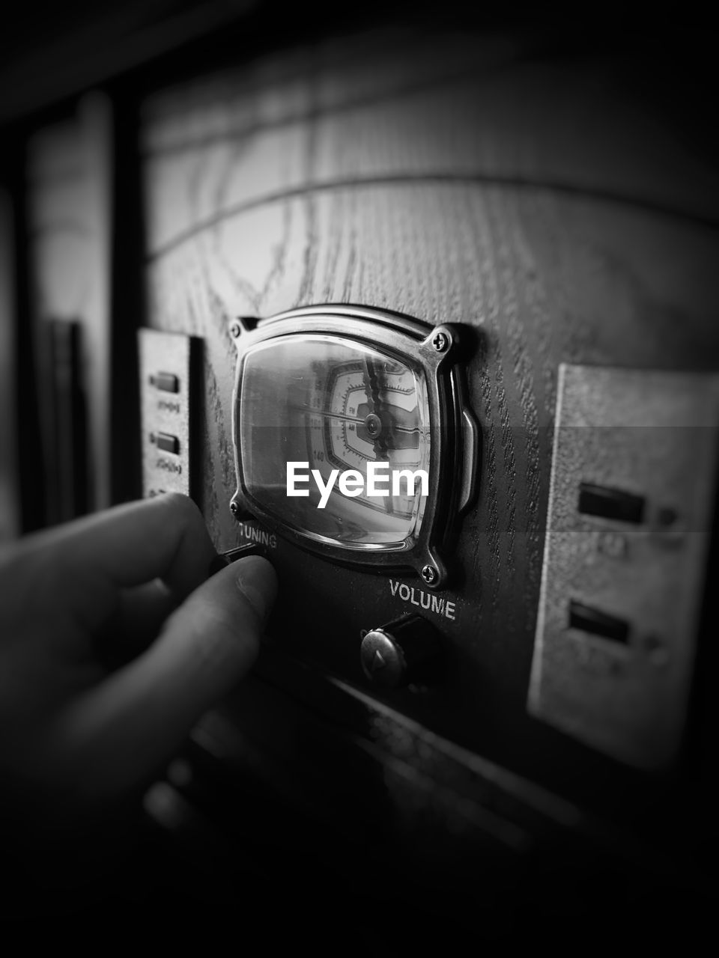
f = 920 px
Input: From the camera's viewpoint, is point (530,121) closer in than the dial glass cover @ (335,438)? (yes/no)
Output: Yes
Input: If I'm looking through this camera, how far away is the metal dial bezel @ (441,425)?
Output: 0.293 meters
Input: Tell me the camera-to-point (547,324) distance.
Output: 0.269 meters
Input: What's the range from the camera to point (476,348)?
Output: 0.286 meters
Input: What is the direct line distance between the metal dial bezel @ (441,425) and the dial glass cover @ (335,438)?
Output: 0.052 meters
